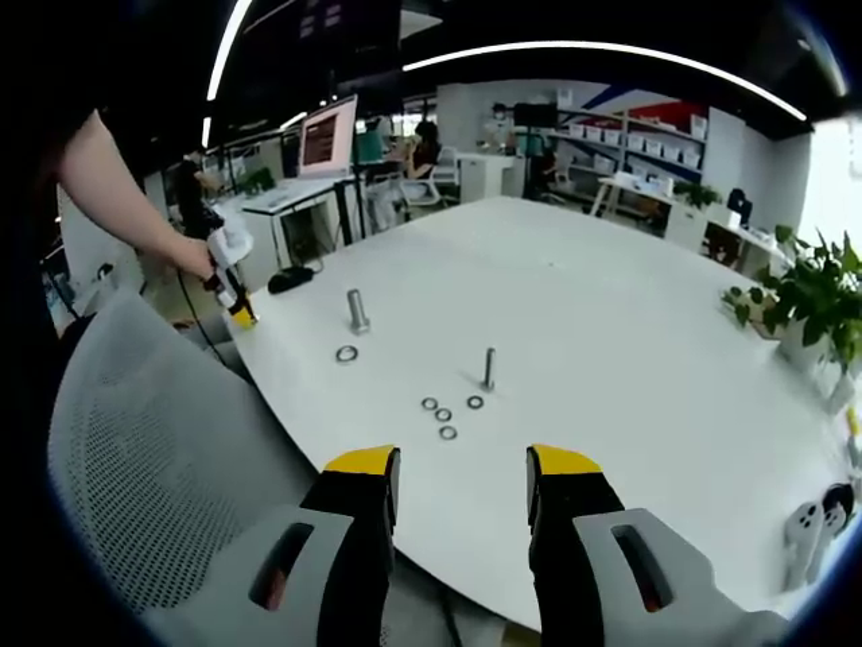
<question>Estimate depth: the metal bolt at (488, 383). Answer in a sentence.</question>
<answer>It's about 32.3 centimeters away.</answer>
